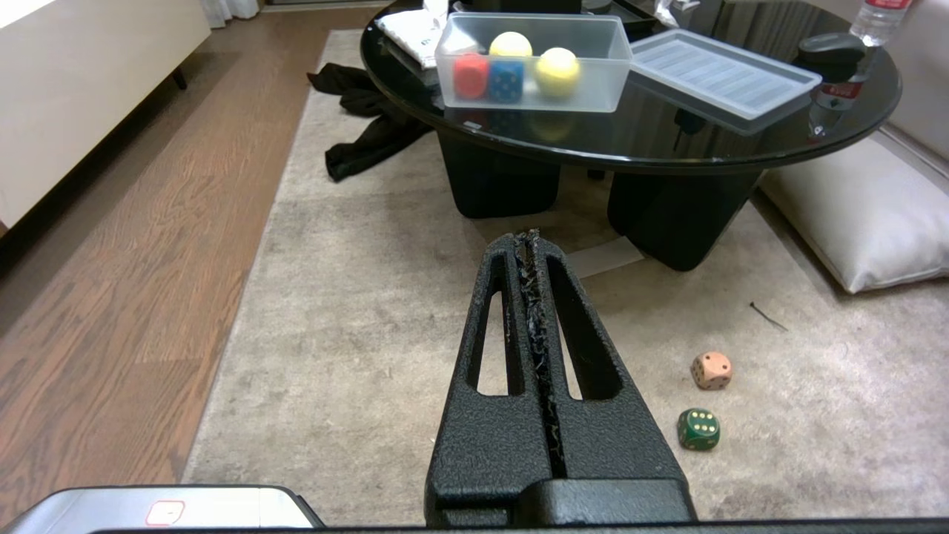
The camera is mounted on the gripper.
### Toward the blue die at x=506, y=73: must the dark green die at x=700, y=429 shift left or right in the frame?
Left.

### Toward the blue die at x=506, y=73, does the dark green die at x=700, y=429 need to move up or down in the image?
Up.

### In terms of the image's left and right, which way does the red die at x=469, y=64 go to reach the dark green die at x=700, y=429?
Right.

### Toward the red die at x=469, y=64, does the dark green die at x=700, y=429 need to move up or down in the image?
Up.

### In the robot's view, is the dark green die at x=700, y=429 narrower than 10 centimetres? True or false?
True.

